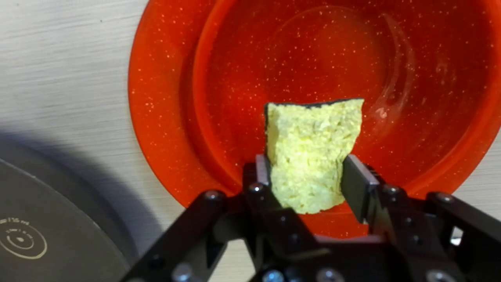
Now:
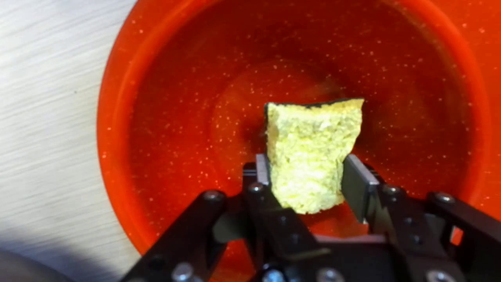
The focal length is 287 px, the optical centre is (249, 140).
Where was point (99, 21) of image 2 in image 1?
out of view
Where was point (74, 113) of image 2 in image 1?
[98, 39]
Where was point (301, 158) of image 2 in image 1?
moved
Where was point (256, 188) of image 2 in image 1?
on the gripper
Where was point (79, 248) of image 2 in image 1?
[90, 155]
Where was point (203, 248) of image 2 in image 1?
on the gripper
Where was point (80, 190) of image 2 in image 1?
[96, 107]
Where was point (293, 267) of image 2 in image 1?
on the gripper
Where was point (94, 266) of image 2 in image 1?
[101, 171]
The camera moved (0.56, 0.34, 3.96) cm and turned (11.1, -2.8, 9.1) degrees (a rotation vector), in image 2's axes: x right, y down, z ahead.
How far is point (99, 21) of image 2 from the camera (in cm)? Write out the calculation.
Same point in image 1: out of view, so can't triangulate
Depth by eye ≈ 16.6 cm
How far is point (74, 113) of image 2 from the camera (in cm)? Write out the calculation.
Same point in image 1: (98, 39)
Lens distortion: small
Corrected for the turn = (98, 39) rotated by (-11.1, 2.8, -9.1) degrees = (112, 122)
Parallax in x = 112 − 74 = 38 px
Pixels from centre = 112 − 249 = -137 px
Depth = (focal length × move right − pixels from centre × move ahead) / parallax = (287 × 0.56 − (-137) × 3.96) / 38 = (160.72 − (-542.52)) / 38 = 703.24 / 38 = 18.5 cm
